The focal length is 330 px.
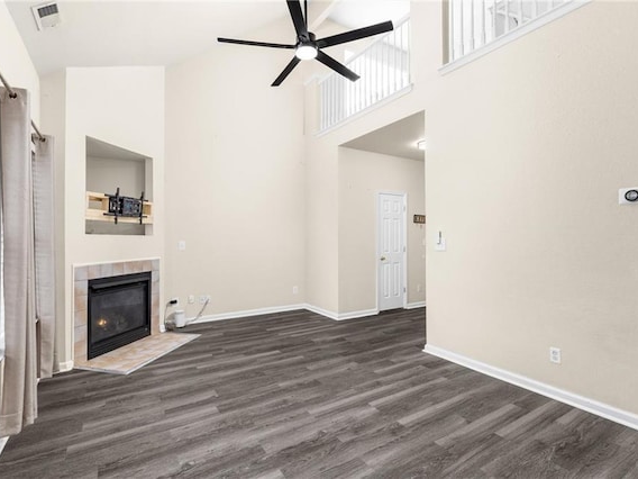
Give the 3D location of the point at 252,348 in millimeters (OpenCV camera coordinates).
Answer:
(-768, 1236, 3772)

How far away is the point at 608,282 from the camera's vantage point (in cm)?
239

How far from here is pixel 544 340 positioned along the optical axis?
8.95 ft

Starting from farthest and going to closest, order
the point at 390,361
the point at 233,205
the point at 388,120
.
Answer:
the point at 233,205
the point at 388,120
the point at 390,361

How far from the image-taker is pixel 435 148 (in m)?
3.57

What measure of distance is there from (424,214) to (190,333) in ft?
14.2

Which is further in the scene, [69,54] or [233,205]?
[233,205]

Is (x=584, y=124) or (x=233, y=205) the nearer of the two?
(x=584, y=124)

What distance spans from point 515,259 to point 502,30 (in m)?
2.47

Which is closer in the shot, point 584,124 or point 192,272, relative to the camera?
point 584,124

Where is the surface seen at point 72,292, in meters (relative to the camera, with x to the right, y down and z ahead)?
(-2.42, 0.52, 3.19)

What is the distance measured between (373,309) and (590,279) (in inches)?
128

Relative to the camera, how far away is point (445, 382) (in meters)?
2.89

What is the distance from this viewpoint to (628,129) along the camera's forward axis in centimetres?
228

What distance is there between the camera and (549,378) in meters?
2.68

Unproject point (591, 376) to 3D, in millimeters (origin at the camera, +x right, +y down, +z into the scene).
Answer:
(1979, 992, 2465)

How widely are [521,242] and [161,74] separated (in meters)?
4.58

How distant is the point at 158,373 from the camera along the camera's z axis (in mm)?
3048

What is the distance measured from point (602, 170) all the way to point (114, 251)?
4.56 meters

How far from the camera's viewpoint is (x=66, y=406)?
2.45m

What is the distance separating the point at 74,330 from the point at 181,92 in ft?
11.1

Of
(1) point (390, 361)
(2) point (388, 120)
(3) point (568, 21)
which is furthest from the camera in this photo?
(2) point (388, 120)

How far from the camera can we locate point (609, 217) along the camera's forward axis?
2367 mm
